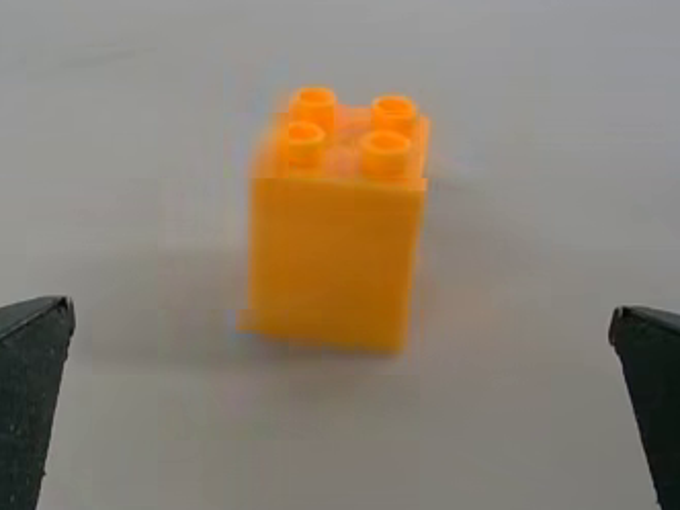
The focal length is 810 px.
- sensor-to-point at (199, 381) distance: 15.3 centimetres
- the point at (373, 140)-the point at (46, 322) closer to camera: The point at (46, 322)
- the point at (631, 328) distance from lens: 10.0 centimetres
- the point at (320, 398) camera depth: 15.3 centimetres
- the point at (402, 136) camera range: 16.2 centimetres
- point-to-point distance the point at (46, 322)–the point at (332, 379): 7.6 centimetres
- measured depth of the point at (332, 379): 15.7 centimetres
